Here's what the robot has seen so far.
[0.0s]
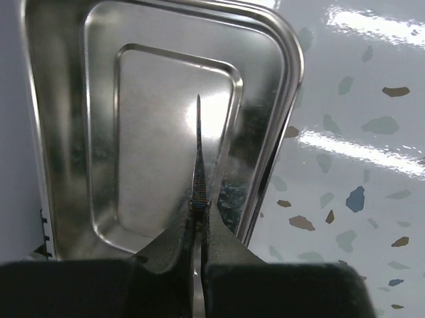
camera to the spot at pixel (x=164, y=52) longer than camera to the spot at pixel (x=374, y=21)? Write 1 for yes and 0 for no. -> 1
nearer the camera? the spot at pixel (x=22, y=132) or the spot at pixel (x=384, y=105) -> spot at pixel (x=384, y=105)
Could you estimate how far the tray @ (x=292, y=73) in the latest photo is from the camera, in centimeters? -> 16.1
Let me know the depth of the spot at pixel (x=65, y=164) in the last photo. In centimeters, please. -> 20.6
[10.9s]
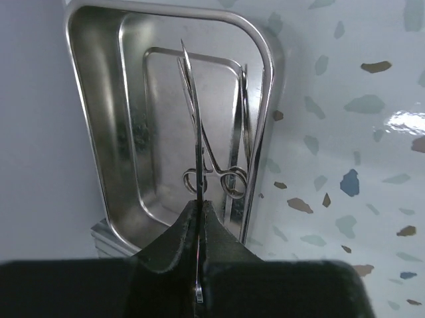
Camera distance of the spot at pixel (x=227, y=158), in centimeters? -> 22.1
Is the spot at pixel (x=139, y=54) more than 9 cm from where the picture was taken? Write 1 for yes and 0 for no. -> 1
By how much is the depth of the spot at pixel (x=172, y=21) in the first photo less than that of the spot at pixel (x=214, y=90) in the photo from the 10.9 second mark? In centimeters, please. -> 3.1
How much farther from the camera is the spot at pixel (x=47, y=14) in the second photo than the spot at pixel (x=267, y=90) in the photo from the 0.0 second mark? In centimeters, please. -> 9.5
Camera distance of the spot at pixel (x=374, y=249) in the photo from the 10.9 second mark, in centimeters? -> 19.3
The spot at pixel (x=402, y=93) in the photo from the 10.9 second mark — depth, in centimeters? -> 14.1
